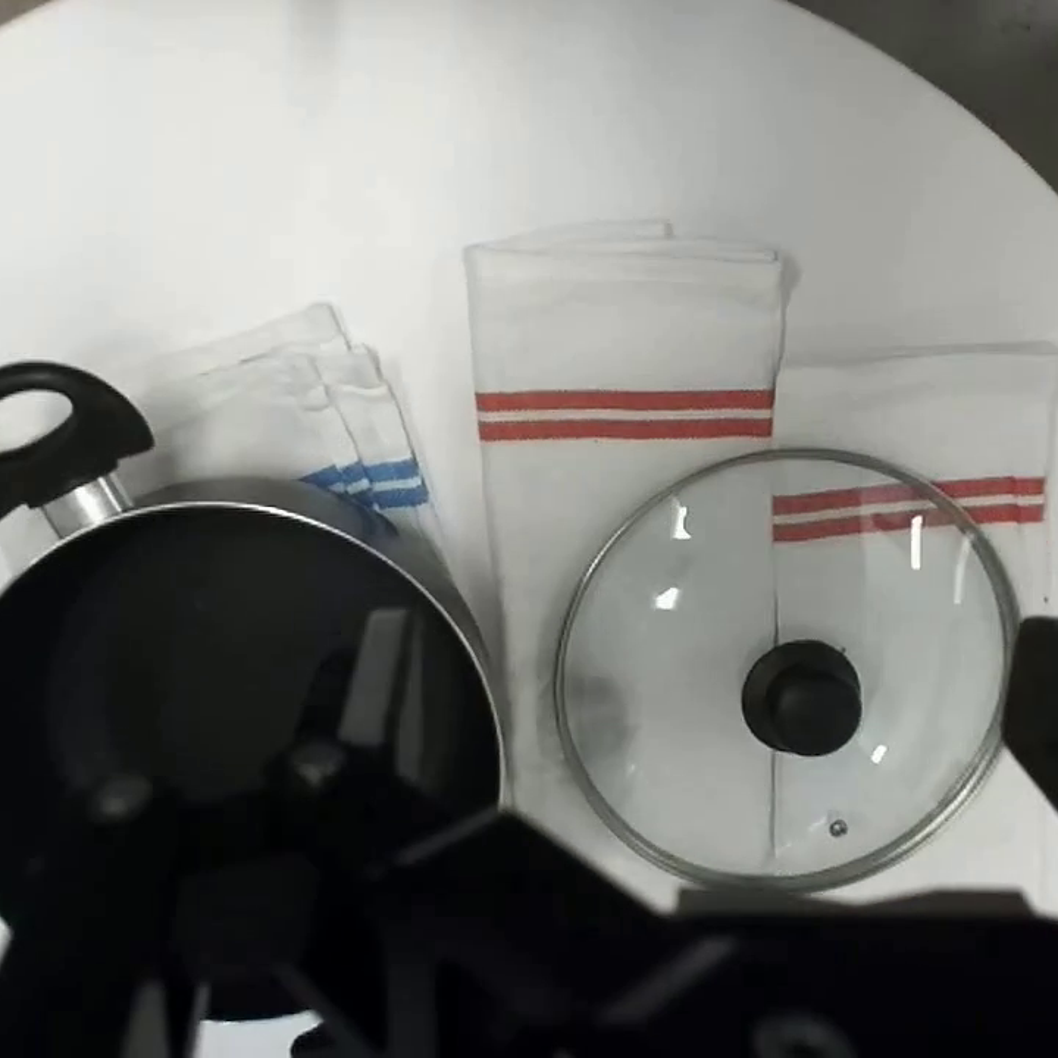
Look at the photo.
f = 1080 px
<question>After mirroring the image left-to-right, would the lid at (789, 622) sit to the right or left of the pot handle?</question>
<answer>left</answer>
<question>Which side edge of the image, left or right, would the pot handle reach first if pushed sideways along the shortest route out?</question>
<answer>left</answer>
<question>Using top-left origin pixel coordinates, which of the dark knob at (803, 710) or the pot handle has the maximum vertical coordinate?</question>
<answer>the dark knob</answer>
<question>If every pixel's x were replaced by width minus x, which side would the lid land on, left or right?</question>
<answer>left</answer>
